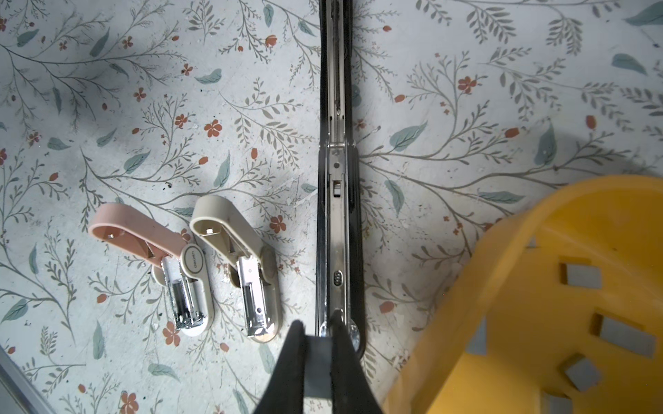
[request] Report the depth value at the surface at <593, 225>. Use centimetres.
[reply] 14.0 cm.
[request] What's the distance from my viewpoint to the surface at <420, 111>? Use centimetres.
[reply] 18.5 cm.
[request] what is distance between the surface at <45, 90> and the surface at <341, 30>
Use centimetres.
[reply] 33.1 cm.
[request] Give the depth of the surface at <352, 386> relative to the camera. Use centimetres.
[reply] 6.1 cm.
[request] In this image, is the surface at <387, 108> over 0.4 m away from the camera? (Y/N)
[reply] N.
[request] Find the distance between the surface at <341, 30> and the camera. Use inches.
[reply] 6.9 in.
